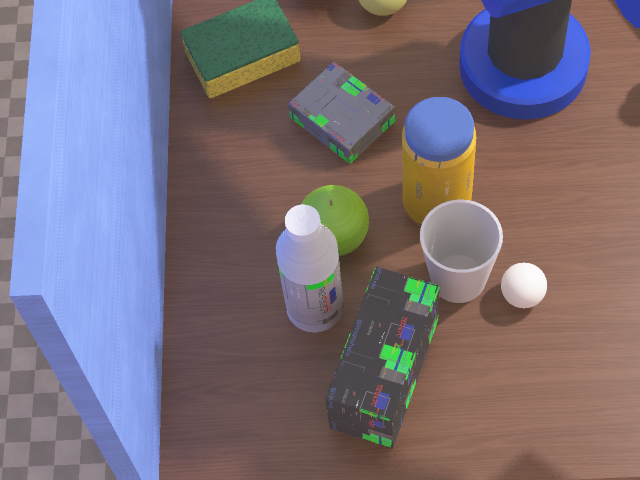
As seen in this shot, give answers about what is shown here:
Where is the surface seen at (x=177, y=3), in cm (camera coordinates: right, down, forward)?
(-15.4, -25.6, 153.8)

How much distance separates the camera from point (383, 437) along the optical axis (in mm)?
1272

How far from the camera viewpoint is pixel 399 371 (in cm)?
124.3

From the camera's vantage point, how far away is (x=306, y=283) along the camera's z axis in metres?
1.255

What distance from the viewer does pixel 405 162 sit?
1.312m

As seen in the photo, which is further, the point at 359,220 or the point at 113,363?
the point at 359,220

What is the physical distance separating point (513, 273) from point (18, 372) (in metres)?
1.153

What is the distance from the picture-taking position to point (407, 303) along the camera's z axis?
127.3 cm

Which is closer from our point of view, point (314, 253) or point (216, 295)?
point (314, 253)

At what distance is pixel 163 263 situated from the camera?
1.383 m

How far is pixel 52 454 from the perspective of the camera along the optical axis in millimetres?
2185

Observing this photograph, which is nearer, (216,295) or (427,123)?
(427,123)

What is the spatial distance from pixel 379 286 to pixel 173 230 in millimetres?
241

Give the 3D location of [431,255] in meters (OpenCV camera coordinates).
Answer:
(0.105, 0.015, 1.341)

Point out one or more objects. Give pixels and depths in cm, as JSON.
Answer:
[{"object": "box", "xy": [342, 112], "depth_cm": 142.7}, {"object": "sponge", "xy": [240, 46], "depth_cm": 146.1}]

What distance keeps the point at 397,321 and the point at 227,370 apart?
0.586 ft

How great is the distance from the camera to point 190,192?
1428 millimetres

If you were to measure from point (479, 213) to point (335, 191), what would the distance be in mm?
140
